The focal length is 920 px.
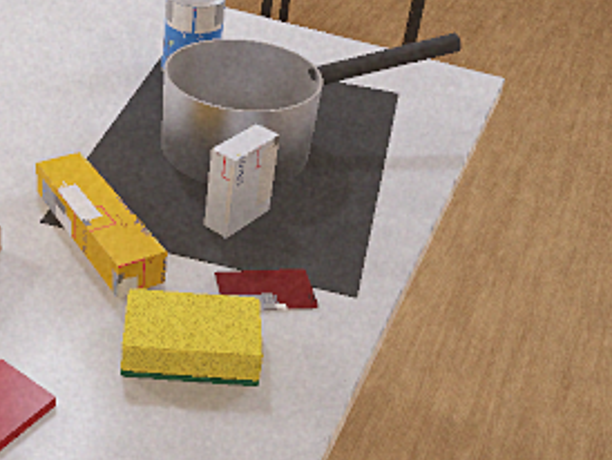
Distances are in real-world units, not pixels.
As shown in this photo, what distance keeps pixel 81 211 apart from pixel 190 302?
15.3 cm

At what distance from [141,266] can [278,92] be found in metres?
0.348

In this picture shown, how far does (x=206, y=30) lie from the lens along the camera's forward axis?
3.609ft

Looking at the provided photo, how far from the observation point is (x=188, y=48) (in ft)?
3.326

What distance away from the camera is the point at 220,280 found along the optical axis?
843 millimetres

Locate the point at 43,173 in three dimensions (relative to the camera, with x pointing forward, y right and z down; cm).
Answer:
(88.0, -25.7, -5.5)

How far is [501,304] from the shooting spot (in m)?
1.959

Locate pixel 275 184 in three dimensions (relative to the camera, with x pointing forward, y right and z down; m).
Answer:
(0.981, -0.032, -0.049)

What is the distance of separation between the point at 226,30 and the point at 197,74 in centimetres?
26.5

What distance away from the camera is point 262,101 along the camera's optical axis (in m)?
1.082

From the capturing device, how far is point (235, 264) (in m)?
0.865

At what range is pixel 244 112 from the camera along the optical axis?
0.910 meters

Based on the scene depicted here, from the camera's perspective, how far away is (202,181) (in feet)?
3.174

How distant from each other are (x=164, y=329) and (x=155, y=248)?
9.8cm
